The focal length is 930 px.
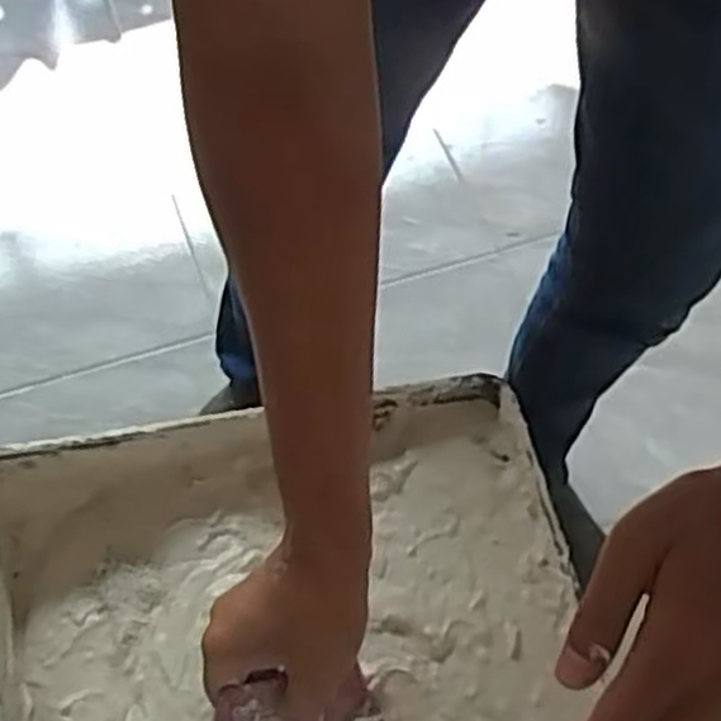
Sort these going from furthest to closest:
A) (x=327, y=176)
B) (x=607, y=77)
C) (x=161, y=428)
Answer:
(x=607, y=77)
(x=161, y=428)
(x=327, y=176)

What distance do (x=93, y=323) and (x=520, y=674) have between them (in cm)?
81.9

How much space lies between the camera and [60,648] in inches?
22.15

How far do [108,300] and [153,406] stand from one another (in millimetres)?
178

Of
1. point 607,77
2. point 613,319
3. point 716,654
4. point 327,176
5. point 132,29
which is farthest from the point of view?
point 132,29

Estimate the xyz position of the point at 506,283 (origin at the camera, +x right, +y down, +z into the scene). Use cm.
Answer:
(19.8, -10.5, 129.4)

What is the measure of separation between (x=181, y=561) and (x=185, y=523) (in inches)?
0.97

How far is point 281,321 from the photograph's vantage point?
41.3 cm

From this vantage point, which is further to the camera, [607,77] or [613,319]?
[613,319]

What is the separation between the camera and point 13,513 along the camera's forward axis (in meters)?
0.606

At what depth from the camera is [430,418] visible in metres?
0.645

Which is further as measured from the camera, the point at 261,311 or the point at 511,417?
the point at 511,417

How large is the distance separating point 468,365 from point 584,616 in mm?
914

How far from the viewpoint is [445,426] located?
644 millimetres

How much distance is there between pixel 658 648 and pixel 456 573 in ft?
0.807

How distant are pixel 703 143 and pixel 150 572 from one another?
0.471 m

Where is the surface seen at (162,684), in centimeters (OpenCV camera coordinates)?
(-11.8, 19.4, 54.7)

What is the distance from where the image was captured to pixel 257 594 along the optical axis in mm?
453

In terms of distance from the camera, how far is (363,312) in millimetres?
434

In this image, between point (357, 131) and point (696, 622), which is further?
point (357, 131)

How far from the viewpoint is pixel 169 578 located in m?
0.580

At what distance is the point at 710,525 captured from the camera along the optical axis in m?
0.351

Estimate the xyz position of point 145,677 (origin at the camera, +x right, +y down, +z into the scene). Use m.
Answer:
(-0.130, 0.191, 0.553)
